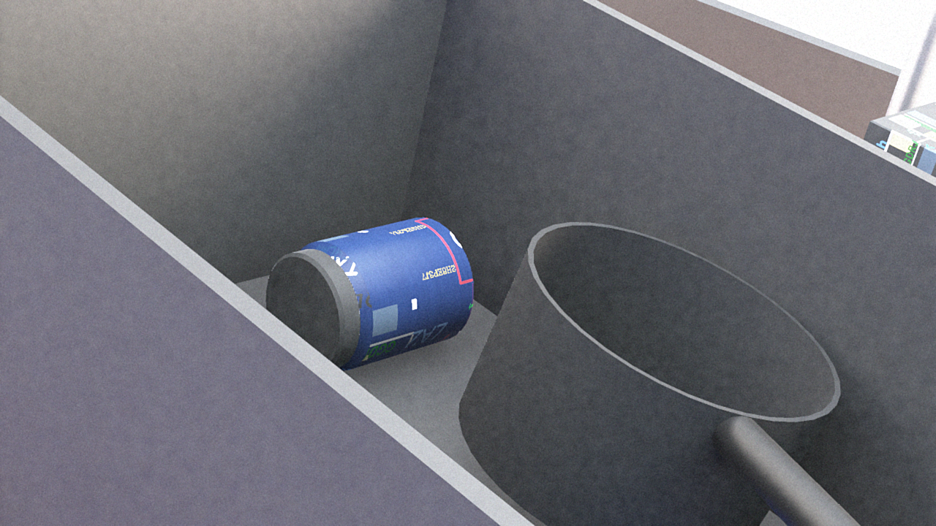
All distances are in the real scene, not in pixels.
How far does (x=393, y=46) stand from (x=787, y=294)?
11.56 inches

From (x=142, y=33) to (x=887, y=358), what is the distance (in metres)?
0.425

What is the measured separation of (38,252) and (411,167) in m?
0.444

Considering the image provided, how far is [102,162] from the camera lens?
88.9cm

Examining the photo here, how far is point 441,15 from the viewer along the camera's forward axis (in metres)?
1.021

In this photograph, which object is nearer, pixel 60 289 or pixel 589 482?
pixel 60 289

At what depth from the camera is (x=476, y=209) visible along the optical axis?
1036 mm

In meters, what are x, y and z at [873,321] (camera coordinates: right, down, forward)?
(0.209, 0.030, 0.840)

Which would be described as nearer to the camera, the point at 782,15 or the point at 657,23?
the point at 657,23

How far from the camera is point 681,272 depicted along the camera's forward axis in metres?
0.888

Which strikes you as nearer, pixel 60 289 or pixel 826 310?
pixel 60 289

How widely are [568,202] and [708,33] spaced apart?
435 mm

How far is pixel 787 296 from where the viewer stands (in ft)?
2.872

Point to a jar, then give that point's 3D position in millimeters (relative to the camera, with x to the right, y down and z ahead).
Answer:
[374,291], at (-52, 16, 908)

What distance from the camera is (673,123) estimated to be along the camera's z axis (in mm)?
908

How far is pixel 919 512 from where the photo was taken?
33.16 inches

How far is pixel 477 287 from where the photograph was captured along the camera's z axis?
41.30 inches

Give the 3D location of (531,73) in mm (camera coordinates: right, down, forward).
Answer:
(38, -114, 979)
